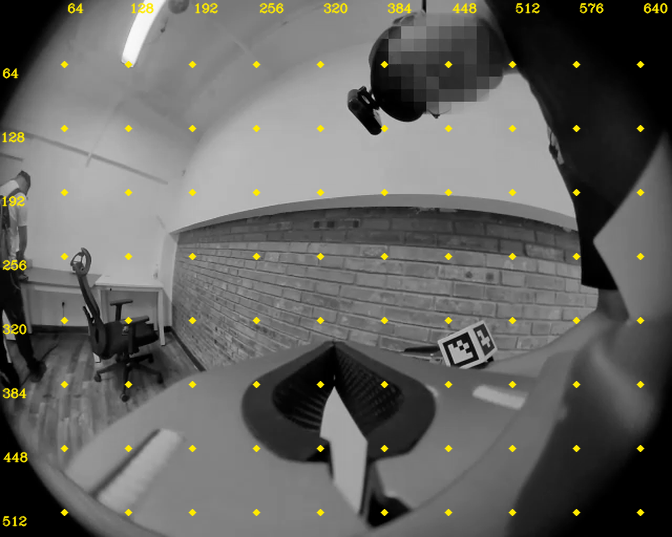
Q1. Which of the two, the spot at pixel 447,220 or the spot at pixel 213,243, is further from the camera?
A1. spot at pixel 213,243

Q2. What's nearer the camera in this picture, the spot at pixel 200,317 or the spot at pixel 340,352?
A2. spot at pixel 340,352

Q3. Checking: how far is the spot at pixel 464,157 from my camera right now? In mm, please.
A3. 363

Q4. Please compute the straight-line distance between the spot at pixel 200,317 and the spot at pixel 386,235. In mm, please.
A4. 1562

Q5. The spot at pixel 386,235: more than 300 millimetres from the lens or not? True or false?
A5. True.

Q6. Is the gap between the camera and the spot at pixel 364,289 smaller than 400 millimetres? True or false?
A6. False.

